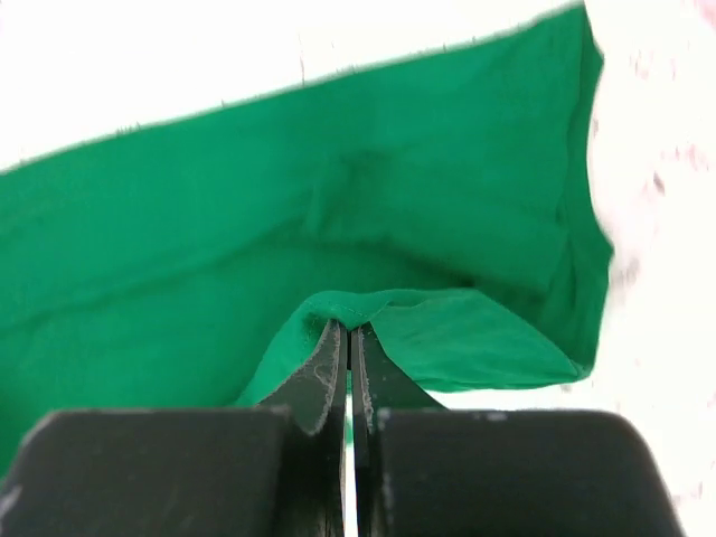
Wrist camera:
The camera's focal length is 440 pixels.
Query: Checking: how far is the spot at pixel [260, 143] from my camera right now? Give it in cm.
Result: 33.2 cm
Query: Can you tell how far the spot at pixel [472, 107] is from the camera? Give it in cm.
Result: 30.7 cm
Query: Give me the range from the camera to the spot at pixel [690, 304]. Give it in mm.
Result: 280 mm
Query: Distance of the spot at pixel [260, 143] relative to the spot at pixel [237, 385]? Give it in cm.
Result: 18.2 cm
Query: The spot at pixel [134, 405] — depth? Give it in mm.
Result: 335 mm
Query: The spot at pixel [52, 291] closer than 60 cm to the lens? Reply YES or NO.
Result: YES
